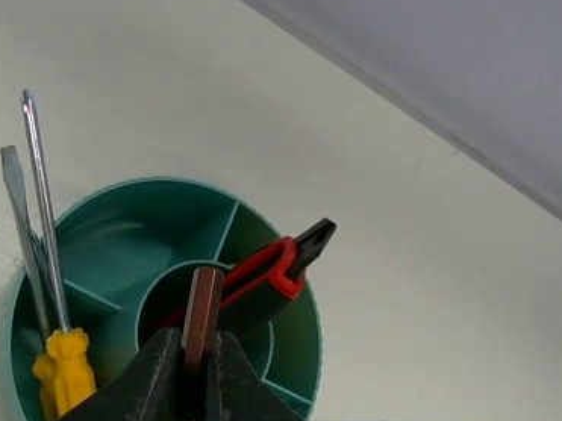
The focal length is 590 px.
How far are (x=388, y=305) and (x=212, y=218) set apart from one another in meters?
0.196

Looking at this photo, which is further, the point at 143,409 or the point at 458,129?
the point at 458,129

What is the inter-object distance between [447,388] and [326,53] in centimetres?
28.0

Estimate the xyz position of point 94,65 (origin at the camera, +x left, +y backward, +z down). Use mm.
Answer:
(117, -370, -90)

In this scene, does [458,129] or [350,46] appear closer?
[350,46]

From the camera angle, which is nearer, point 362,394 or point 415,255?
point 362,394

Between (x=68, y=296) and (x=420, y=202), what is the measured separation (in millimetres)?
330

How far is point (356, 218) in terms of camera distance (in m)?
0.454

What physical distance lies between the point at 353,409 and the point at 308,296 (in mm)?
150

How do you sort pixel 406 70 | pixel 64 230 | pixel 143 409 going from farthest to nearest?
pixel 406 70 → pixel 64 230 → pixel 143 409

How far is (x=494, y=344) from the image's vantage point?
1.643 feet

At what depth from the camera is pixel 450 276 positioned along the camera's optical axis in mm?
494

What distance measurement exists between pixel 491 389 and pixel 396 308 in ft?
0.377

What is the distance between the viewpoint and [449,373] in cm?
46.4

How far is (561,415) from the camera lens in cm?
52.3

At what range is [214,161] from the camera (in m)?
0.399

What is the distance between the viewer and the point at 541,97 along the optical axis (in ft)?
1.635

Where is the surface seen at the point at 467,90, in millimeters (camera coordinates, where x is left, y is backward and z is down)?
(-149, -510, -96)

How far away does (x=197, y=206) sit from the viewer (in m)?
0.297

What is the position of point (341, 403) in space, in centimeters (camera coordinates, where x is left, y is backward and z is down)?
(-4.2, -40.2, 13.3)

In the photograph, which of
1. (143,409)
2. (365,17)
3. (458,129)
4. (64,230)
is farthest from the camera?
(458,129)

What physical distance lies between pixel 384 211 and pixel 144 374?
0.382 metres

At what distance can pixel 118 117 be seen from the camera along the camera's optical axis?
0.369 m
